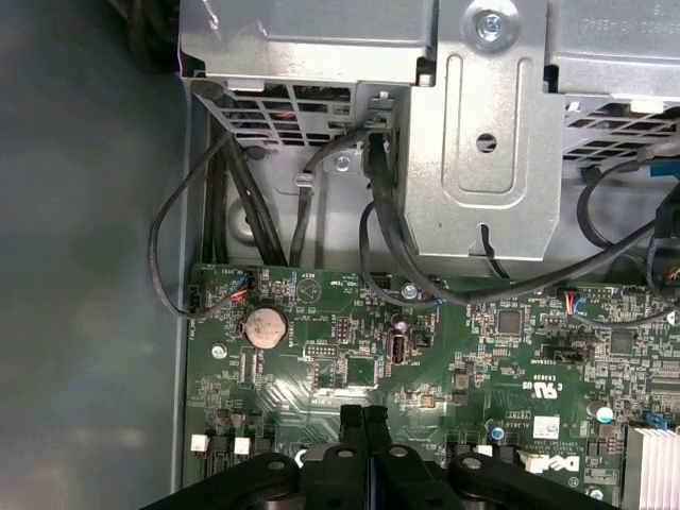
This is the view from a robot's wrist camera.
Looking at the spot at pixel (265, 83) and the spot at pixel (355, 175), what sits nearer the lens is the spot at pixel (265, 83).
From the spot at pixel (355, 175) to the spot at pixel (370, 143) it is 7.5 cm.
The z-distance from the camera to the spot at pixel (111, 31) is 13.4 cm.
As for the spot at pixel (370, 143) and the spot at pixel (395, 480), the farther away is the spot at pixel (370, 143).
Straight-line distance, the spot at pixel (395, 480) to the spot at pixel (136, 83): 15.5 cm.
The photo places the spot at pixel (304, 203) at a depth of 22.6 cm.
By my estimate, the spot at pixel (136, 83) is 15.3 cm from the camera.
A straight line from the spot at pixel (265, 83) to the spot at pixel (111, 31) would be 5.2 cm long.
